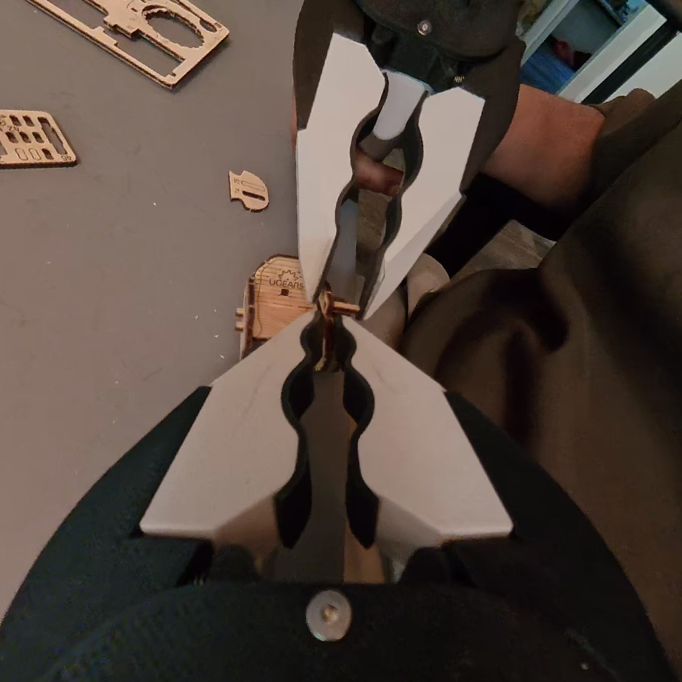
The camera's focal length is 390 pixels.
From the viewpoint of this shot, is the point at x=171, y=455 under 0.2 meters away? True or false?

True

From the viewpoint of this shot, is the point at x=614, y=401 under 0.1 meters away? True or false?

False

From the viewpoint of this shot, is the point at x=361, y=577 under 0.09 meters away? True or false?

False

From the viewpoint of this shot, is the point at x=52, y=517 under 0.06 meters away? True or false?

False

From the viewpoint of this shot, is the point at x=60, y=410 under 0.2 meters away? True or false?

True

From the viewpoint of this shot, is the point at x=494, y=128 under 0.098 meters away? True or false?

False

